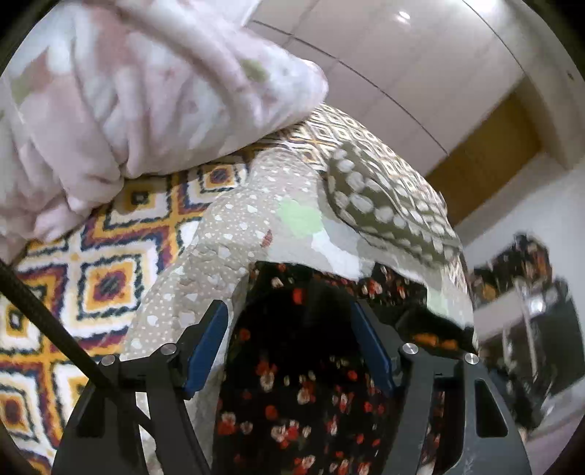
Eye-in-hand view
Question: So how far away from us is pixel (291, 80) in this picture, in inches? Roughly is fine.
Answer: 12

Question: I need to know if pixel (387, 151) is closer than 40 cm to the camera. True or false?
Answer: false

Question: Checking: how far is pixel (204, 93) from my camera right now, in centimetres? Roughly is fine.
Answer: 18

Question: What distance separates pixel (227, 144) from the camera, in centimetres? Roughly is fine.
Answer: 30

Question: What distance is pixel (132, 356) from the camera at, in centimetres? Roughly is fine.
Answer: 16

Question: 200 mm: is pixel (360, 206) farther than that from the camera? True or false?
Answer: true

